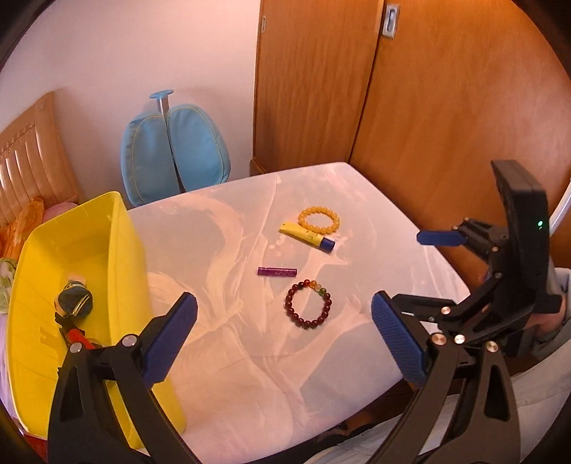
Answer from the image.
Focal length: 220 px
distance from the surface at (x=233, y=319) to the surface at (x=165, y=97) in meters? Just the number. 0.937
Estimate how far from the lens the surface at (x=307, y=68) is. Answer in meters. Just the number. 0.589
Camera-wise, the surface at (x=233, y=319) or the surface at (x=335, y=224), which is closer? surface at (x=233, y=319)
I wonder if the surface at (x=261, y=164) is further away from the camera than the surface at (x=165, y=97). yes
